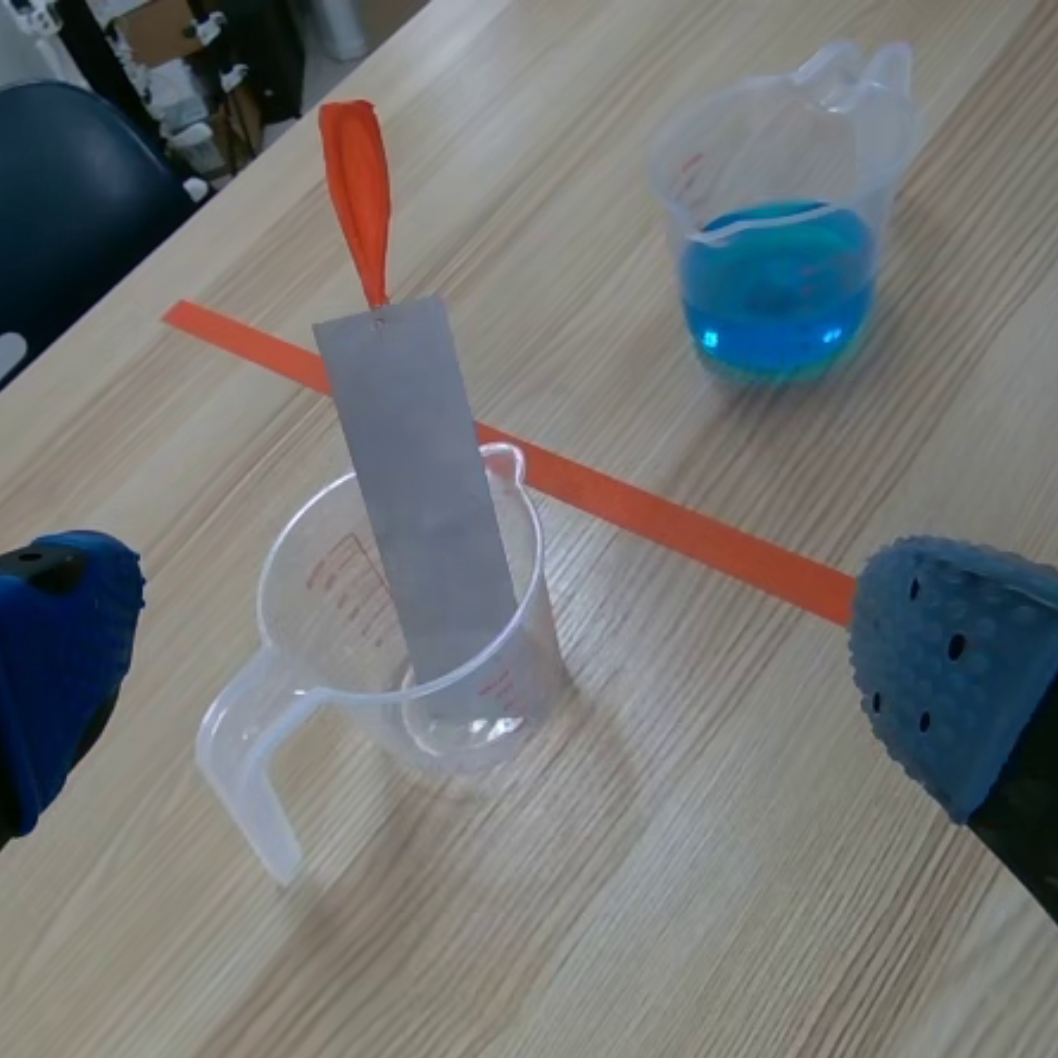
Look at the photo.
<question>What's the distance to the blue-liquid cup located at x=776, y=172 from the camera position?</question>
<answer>The blue-liquid cup located at x=776, y=172 appears at a camera distance of 39.5 cm.</answer>
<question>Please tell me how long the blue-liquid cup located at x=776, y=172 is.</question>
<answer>The estimate for the length of the blue-liquid cup located at x=776, y=172 is 11.8 cm.</answer>
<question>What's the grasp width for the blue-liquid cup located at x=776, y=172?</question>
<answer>The blue-liquid cup located at x=776, y=172 has a width of 8.1 cm.</answer>
